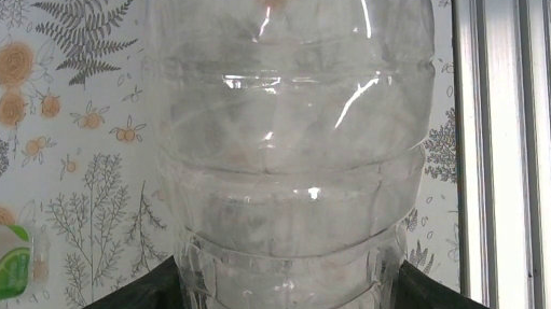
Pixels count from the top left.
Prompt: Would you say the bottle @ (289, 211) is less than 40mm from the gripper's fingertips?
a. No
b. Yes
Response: a.

